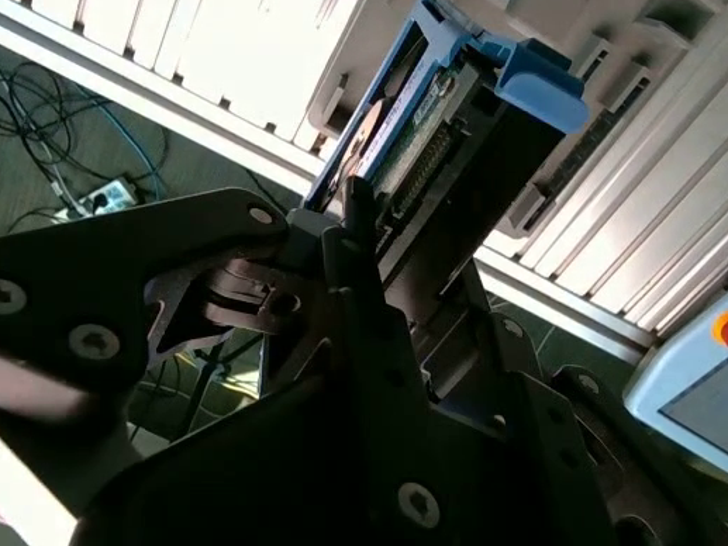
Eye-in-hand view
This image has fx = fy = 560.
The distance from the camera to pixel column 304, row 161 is 45.7 cm.
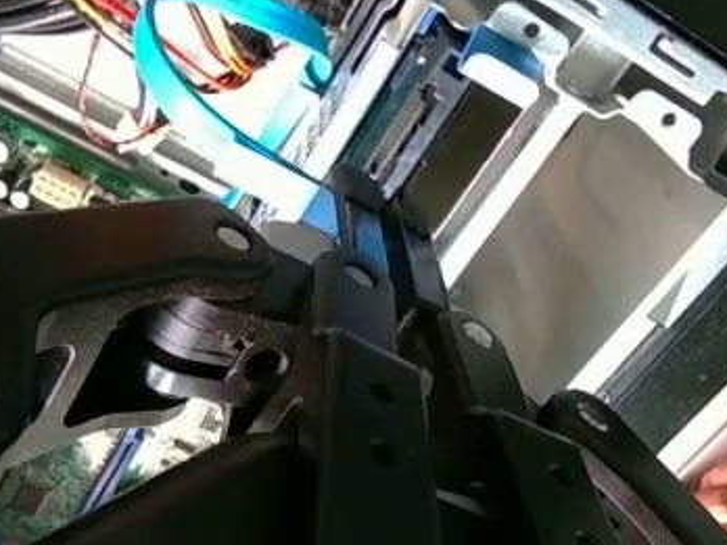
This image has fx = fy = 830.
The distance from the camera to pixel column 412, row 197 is 19.0 cm.
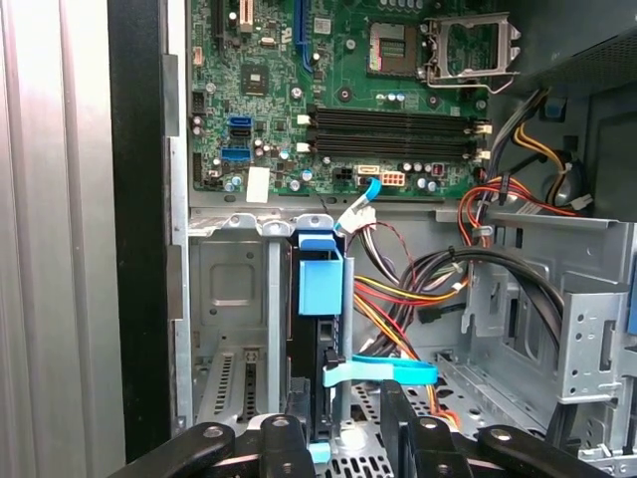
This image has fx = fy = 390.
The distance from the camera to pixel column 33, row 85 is 29.7 cm.
